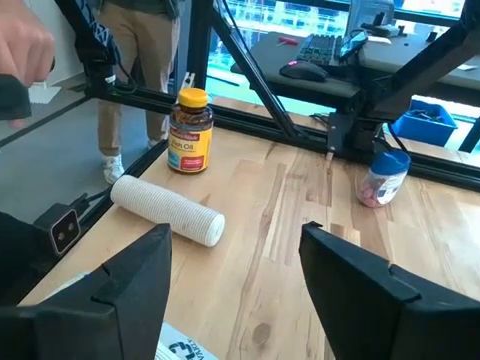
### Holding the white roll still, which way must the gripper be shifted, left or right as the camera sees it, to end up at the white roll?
left

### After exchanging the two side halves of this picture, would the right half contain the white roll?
yes

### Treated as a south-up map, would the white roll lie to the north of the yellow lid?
yes

